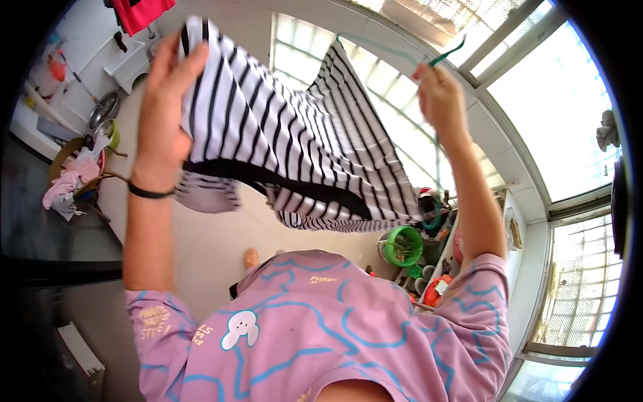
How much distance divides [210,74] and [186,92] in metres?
0.03

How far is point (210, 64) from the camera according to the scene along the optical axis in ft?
0.46

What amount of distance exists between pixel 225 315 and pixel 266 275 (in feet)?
0.41

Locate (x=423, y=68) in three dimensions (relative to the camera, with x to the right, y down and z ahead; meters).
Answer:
(0.154, -0.194, 0.207)

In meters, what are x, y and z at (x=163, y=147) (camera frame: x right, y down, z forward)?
(-0.137, -0.055, 0.146)

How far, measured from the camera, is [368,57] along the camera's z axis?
78.4 centimetres

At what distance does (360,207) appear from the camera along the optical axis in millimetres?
328

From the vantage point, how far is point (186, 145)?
177mm

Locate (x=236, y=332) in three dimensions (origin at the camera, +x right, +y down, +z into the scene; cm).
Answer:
(-9.5, 15.6, 21.0)

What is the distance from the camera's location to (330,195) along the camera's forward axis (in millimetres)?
331

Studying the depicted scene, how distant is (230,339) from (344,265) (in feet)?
0.79

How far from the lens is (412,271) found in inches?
46.35

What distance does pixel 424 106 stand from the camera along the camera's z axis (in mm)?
224

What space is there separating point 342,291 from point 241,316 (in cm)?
14.4

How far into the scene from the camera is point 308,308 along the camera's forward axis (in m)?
0.23

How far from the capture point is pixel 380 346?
0.17 metres
